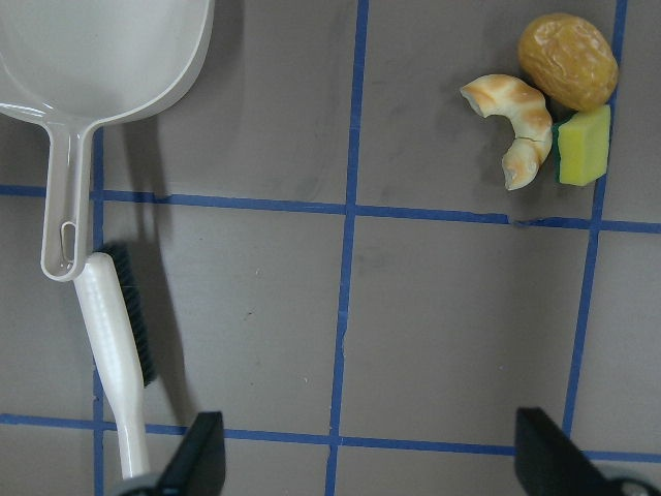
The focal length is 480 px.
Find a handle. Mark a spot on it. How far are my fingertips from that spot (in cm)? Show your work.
Where the fingertips would meet: at (368, 422), depth ~ 16.0 cm
Handle: at (67, 186), depth ~ 38.9 cm
Forward = object depth - fingertip depth = 38.9 - 16.0 = 22.9 cm
Right of the fingertips ~ -22.7 cm
Down from the fingertips ~ -10.9 cm
Distance = sqrt(forward**2 + right**2 + down**2) = sqrt(22.9**2 + (-22.7)**2 + (-10.9)**2) = 34.0 cm
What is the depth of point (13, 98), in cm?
42.3
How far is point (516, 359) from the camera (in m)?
0.478
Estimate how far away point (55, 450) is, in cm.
49.6
